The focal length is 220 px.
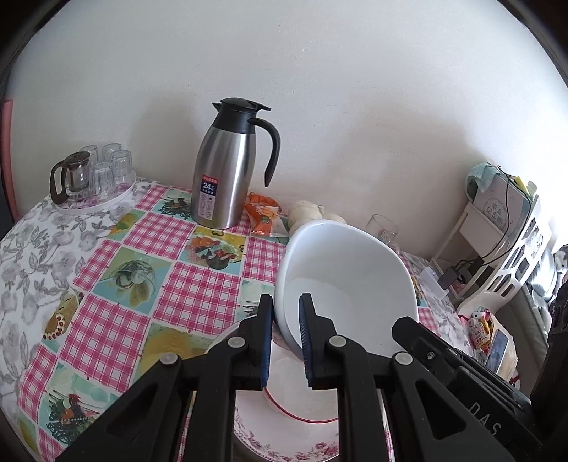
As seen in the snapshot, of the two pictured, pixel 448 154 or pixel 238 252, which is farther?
pixel 448 154

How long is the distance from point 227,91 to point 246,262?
42.1 cm

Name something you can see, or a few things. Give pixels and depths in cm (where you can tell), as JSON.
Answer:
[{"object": "steel thermos jug", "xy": [223, 178], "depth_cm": 40.0}, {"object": "white shelf", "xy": [499, 250]}, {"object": "small teapot", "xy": [78, 175]}]

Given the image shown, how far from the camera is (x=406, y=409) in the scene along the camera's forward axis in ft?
0.14

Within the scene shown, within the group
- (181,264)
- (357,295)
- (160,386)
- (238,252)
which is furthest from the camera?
(238,252)

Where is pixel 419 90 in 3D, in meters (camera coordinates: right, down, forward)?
(0.382, -0.432, 0.404)

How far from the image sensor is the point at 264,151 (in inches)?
20.81

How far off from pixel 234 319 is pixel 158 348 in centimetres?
12.6

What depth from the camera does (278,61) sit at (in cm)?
38.8

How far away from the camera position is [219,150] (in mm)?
375

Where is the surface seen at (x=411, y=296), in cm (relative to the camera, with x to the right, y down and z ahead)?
(9.8, 3.9, 14.2)

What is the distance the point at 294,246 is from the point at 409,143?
592 millimetres

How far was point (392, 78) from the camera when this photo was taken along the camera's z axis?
39.5cm

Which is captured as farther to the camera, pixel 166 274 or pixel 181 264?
pixel 181 264

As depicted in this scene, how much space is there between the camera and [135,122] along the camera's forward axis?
17.51 inches

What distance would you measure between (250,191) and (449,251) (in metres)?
0.80

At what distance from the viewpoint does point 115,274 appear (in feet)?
0.94

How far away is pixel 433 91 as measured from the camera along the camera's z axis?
39.5 centimetres
